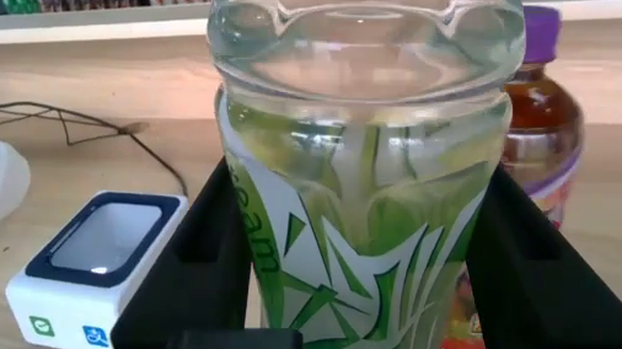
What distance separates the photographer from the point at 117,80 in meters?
0.66

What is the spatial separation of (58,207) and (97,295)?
0.26 m

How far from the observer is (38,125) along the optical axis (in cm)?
68.9

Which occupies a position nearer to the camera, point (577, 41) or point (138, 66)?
point (577, 41)

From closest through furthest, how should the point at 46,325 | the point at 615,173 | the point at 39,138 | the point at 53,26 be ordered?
the point at 46,325, the point at 615,173, the point at 53,26, the point at 39,138

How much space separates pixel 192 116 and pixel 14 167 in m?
0.25

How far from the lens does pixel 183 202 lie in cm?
33.3

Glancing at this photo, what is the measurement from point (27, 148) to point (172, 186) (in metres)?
0.31

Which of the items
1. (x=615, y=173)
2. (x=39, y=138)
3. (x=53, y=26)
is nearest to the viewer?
(x=615, y=173)

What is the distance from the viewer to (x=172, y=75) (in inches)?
24.55

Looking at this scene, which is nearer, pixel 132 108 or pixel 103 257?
pixel 103 257

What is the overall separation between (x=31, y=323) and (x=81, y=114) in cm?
49.3

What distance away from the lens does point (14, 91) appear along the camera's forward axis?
72.1cm

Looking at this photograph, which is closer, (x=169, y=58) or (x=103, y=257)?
(x=103, y=257)

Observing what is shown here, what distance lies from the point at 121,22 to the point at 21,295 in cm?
37.0

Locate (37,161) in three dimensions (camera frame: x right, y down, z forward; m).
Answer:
(-0.391, -0.019, 0.582)

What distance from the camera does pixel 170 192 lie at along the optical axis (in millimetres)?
477

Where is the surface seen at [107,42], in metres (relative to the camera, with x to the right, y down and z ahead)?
(-0.316, -0.206, 0.621)

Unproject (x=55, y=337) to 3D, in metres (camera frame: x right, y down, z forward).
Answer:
(-0.175, 0.112, 0.285)

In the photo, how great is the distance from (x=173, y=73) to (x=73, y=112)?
0.21 meters

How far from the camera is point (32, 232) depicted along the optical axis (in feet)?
1.43

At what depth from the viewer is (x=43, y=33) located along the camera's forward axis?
548mm

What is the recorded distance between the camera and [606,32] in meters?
0.42
